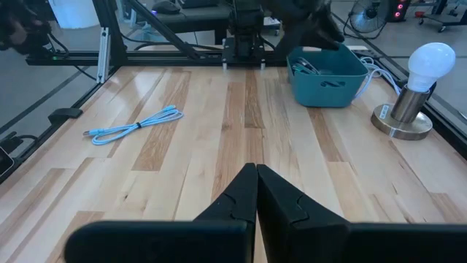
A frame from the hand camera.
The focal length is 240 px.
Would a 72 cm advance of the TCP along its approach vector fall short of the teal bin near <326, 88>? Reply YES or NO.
NO.
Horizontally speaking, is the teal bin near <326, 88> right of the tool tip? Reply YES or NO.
YES.
